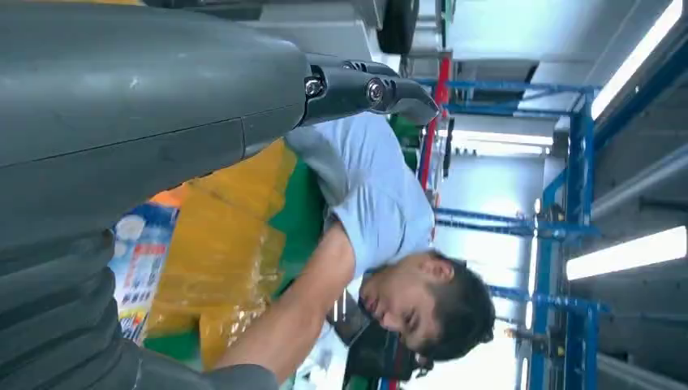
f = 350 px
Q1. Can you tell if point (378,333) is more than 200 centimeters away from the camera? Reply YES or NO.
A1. NO

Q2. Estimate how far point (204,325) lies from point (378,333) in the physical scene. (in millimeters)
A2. approximately 1290 millimeters

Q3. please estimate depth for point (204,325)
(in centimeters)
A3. approximately 45.0 centimeters

